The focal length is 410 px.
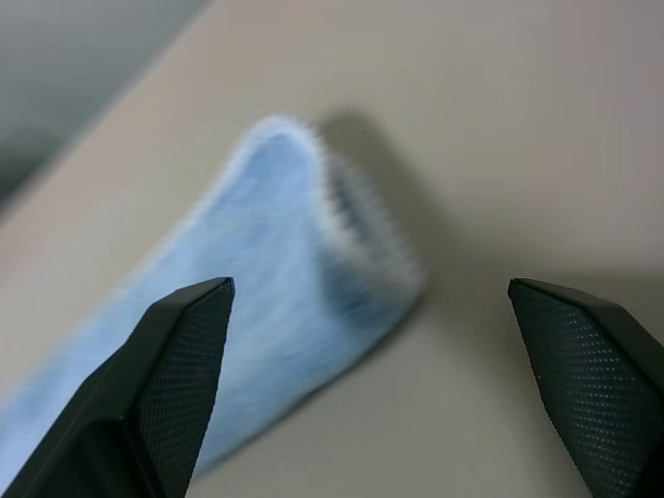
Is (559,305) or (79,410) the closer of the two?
(79,410)

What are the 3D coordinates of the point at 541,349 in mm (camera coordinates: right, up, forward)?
(47, -22, 89)

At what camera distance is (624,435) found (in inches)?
2.51

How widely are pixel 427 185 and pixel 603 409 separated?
7.7 cm

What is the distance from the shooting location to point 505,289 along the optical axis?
0.337ft

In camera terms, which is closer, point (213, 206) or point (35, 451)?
point (35, 451)

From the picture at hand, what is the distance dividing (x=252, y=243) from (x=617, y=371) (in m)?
0.123

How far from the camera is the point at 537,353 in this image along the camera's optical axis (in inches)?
3.54

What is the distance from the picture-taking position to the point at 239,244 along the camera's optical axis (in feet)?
0.530

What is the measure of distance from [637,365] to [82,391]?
0.275ft

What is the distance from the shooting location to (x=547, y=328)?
85 millimetres

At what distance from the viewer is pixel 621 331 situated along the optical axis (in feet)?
0.221

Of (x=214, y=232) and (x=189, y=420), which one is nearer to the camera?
(x=189, y=420)

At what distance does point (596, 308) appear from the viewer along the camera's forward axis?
7.2cm

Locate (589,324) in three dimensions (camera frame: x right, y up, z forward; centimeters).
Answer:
(4.5, -1.3, 7.0)

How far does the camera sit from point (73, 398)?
0.197ft
